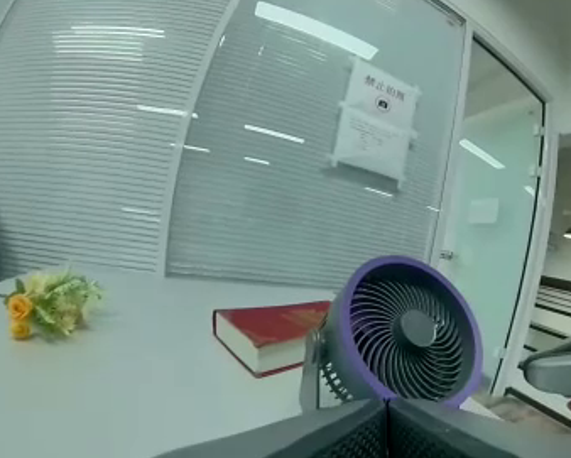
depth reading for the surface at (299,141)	0.98 m
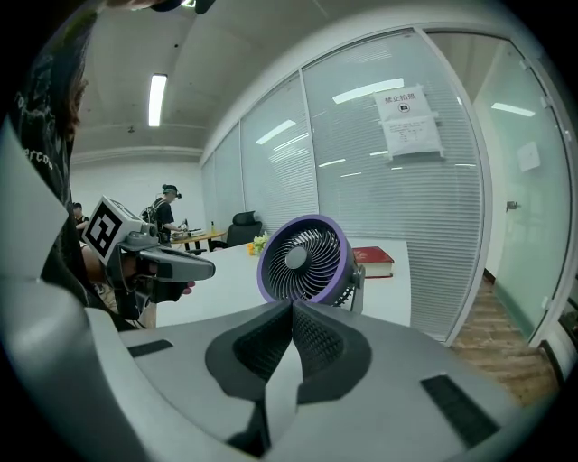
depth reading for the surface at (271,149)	1.27 m
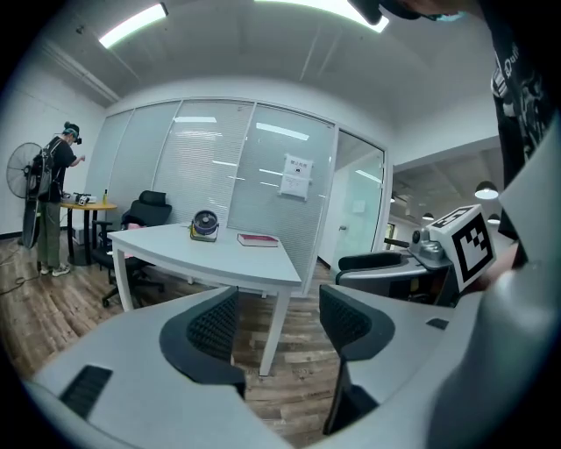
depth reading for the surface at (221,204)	1.40 m
